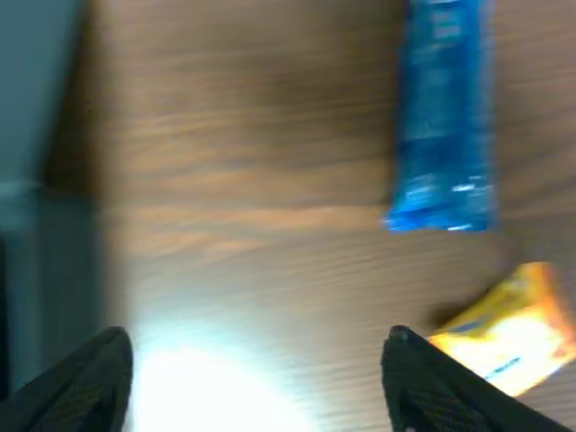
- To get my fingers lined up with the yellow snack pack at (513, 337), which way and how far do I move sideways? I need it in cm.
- 14.8 centimeters right, roughly.
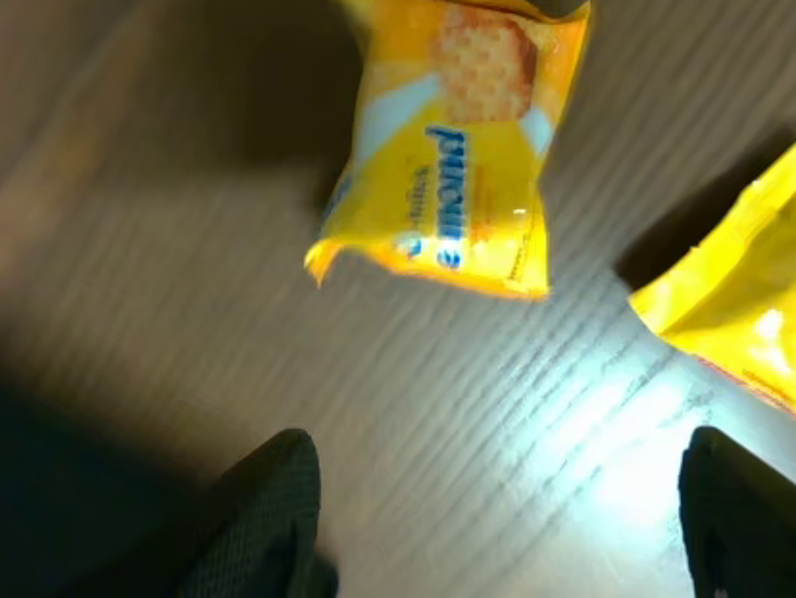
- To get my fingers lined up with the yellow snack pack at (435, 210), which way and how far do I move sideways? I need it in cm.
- 1.3 centimeters left, roughly.
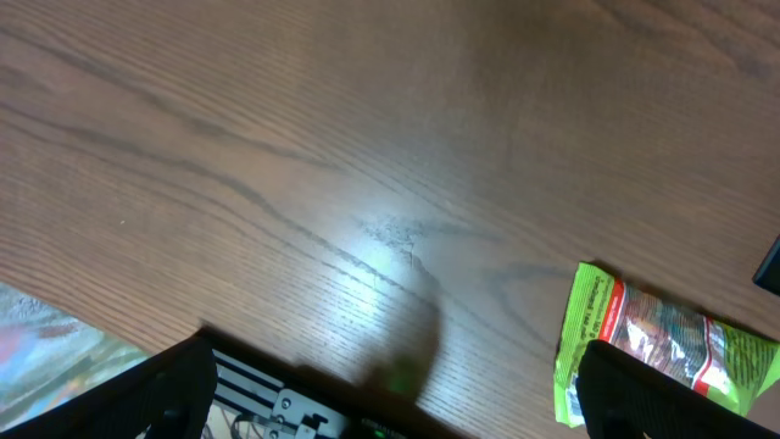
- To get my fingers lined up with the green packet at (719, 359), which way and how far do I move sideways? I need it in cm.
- 24.3 centimeters right, roughly.
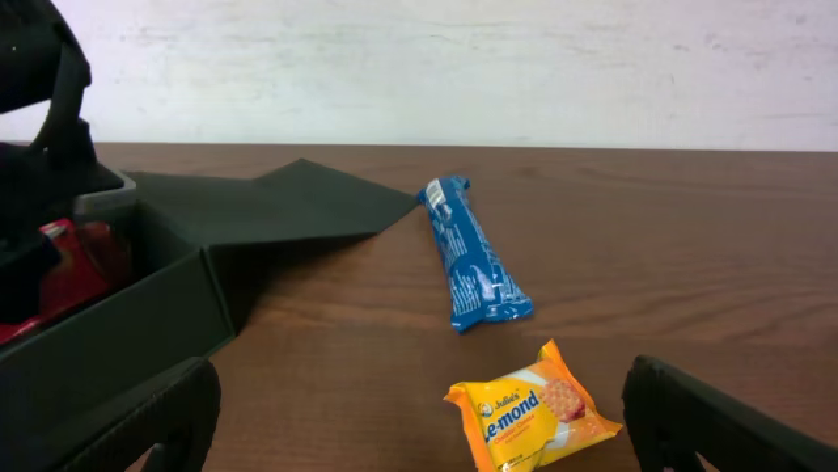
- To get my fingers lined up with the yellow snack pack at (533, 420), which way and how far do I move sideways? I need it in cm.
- 6.4 centimeters right, roughly.
